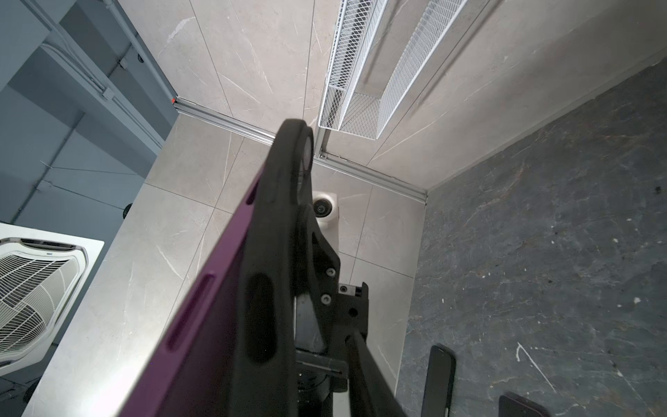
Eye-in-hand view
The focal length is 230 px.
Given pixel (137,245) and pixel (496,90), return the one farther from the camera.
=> pixel (137,245)
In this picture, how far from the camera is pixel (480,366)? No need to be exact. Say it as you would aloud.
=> forty-two centimetres
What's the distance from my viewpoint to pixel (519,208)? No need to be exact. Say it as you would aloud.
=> forty-four centimetres
